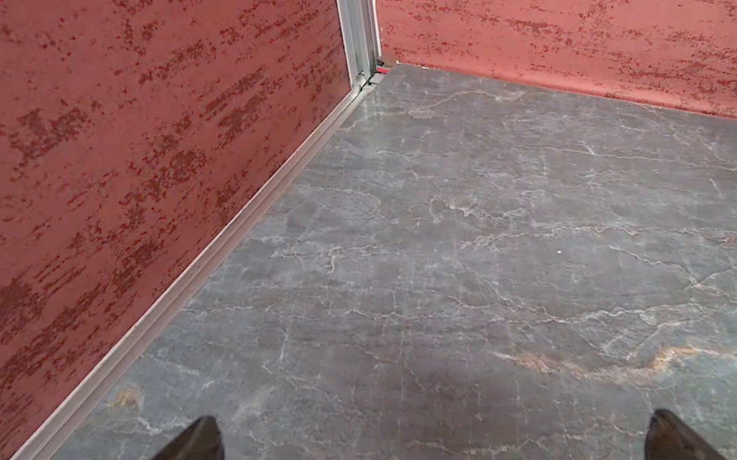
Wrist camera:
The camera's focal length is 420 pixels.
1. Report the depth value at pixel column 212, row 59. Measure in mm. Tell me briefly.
In camera coordinates, pixel column 212, row 59 has a depth of 372 millimeters.
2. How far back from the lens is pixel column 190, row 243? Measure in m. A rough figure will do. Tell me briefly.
In camera coordinates, pixel column 190, row 243 has a depth of 0.41 meters.
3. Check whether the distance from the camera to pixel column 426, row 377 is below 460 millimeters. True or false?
True.
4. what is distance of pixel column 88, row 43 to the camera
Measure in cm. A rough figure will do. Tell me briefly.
Along the camera's viewing axis, pixel column 88, row 43 is 29 centimeters out.
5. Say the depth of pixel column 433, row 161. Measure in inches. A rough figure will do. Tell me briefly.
From the viewpoint of this photo, pixel column 433, row 161 is 15 inches away.
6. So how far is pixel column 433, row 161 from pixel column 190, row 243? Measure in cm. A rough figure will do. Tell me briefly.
From pixel column 433, row 161 to pixel column 190, row 243 it is 23 centimeters.
